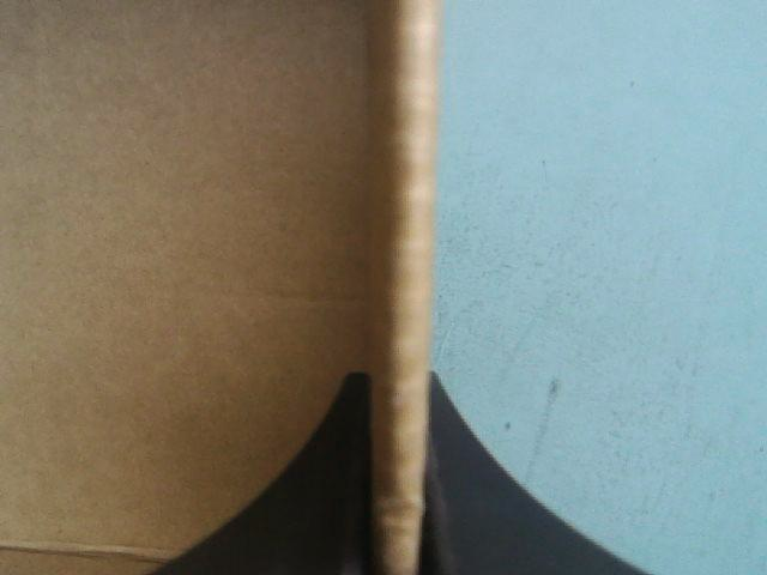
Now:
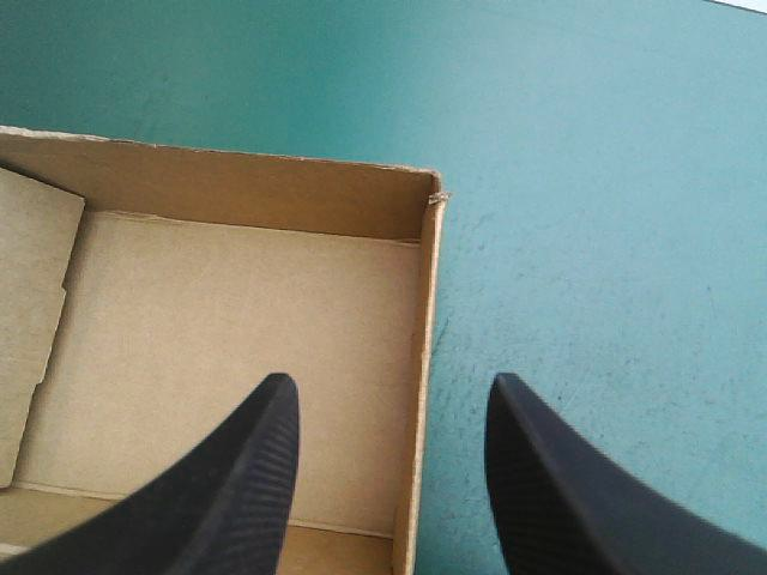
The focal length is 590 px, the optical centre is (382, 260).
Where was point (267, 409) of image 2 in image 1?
on the gripper
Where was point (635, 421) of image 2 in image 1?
[476, 281]
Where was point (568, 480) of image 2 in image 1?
on the gripper
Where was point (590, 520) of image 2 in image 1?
on the gripper
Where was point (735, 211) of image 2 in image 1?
[576, 90]
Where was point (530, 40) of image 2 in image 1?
out of view
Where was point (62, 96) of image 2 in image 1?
out of view
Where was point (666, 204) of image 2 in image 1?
[515, 82]
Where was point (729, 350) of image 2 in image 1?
[563, 217]
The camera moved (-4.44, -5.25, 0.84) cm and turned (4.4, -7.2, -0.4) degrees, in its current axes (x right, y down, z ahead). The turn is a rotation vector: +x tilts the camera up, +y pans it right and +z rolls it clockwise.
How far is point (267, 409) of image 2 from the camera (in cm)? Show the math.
Match in image 1: it moves with the camera, so can't triangulate
Estimated depth ≈ 10.0 cm
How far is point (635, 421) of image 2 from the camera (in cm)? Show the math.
Match in image 1: (476, 281)
Lens distortion: small
Corrected for the turn = (476, 281) rotated by (-4.4, 7.2, 0.4) degrees = (555, 329)
Disparity in y = 329 - 421 = -92 px
Pixels from centre = 329 - 260 = 69 px
Depth = (focal length * move down - pixels from centre * move ahead) / disparity = (590 * (-5.25) - 69 * 0.84) / (-92) = (-3097.5 - 57.96) / (-92) = -3155.46 / (-92) = 34.3 cm
